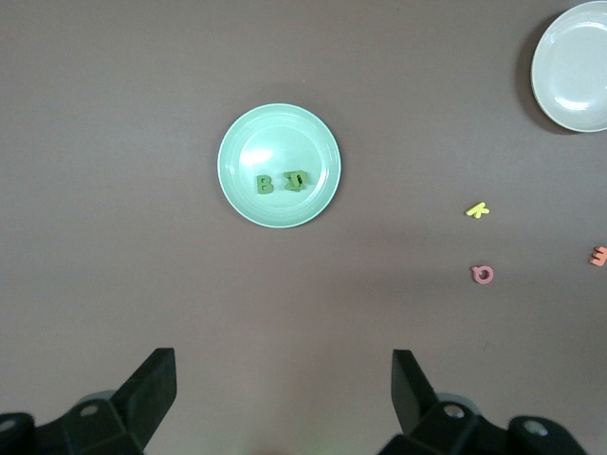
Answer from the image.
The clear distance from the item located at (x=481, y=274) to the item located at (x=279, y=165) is 10.9 inches.
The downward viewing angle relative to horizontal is 83 degrees.
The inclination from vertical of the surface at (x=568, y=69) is 88 degrees.
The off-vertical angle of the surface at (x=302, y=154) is 89 degrees.
